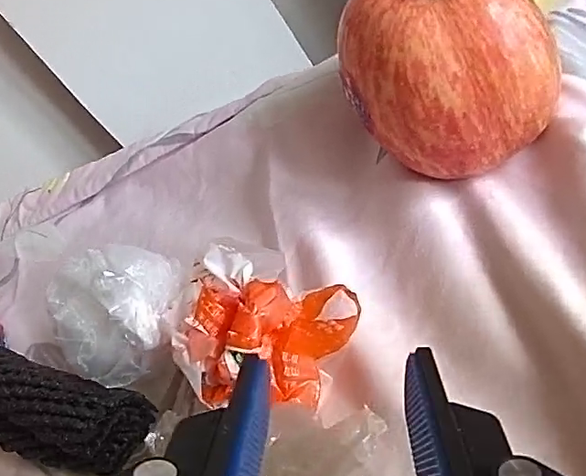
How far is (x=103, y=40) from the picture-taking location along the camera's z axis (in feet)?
2.025

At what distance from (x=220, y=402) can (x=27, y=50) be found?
66.9 centimetres

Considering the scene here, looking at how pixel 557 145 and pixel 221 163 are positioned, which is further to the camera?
pixel 221 163

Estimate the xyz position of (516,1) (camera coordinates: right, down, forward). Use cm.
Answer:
(7.1, -7.6, 15.9)

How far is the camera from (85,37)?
60.5 cm

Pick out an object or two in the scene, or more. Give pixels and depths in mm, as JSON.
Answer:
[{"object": "red apple", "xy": [446, 65], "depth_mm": 163}, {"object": "orange wrapper", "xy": [278, 324], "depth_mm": 172}]

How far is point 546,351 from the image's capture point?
0.484 ft

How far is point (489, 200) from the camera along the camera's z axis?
7.43 inches

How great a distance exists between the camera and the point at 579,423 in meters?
0.130

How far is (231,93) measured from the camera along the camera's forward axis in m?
0.734

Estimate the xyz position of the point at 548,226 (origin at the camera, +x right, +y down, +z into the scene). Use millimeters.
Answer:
(83, -4, 170)

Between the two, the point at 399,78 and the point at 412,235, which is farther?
the point at 412,235

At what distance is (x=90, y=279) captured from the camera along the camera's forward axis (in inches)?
7.83

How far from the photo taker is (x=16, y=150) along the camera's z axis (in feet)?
2.388

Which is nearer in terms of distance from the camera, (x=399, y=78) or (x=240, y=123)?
(x=399, y=78)

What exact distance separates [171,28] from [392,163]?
1.714ft

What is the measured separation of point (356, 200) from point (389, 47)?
0.071 metres

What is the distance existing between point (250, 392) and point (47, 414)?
0.133 m
